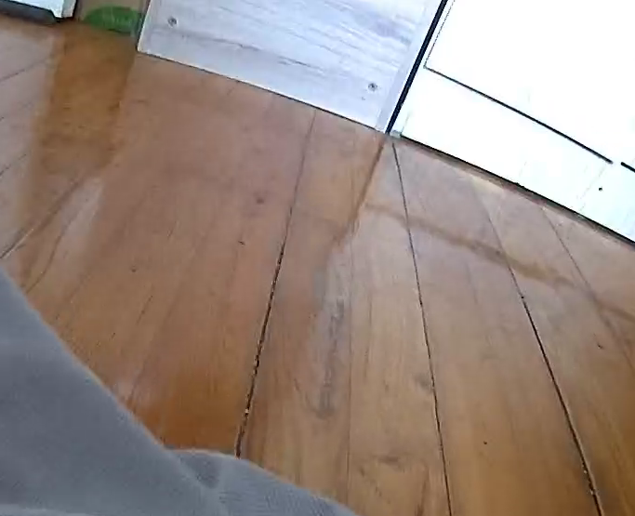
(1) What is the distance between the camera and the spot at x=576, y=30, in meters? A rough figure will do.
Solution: Maybe 1.16m.
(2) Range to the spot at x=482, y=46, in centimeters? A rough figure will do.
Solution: The camera is 120cm from the spot at x=482, y=46.
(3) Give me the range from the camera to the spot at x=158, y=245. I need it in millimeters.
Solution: Roughly 548mm.
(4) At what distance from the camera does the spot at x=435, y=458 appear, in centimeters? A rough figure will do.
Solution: Looks like 43cm.
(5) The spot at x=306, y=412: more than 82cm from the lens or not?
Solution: no
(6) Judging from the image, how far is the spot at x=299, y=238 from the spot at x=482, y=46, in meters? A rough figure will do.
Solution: About 0.73m, straight-line.
